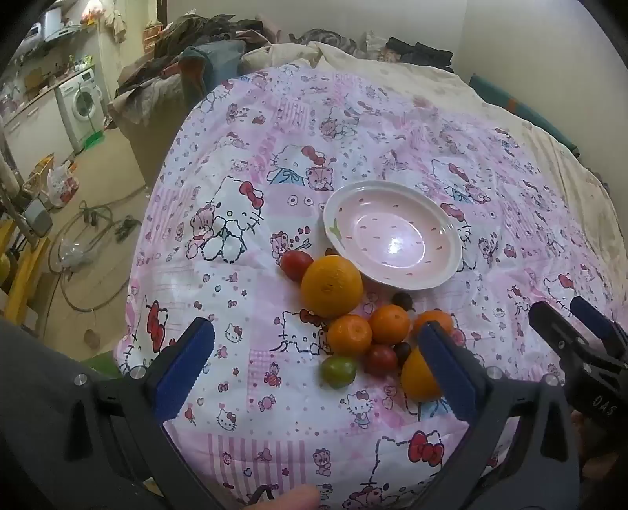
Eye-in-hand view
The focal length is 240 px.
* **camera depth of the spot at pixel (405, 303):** 0.258 m
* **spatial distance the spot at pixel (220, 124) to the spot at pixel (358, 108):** 0.379 m
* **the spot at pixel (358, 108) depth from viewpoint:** 0.578 m
